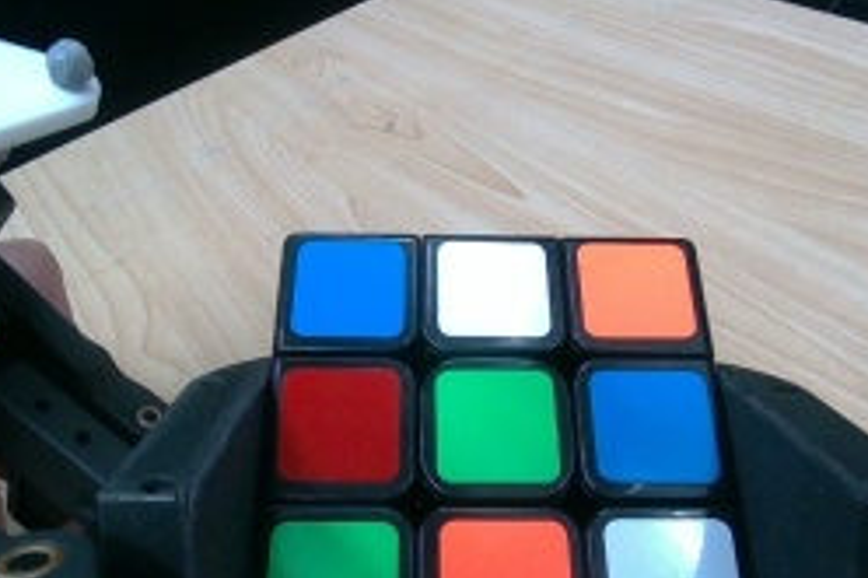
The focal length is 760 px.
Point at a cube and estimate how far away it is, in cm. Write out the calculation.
Pixel: (495, 429)
Endpoints: (274, 464), (729, 464)
Span in the image = 729 − 274 = 455 px
Physical span ≈ 4.8 cm
Depth = focal length × physical span ÷ span in the image = 760 × 4.8 ÷ 455 = 8.0 cm
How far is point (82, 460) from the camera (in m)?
0.14
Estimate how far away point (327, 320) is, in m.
0.09
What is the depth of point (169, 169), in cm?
38.3
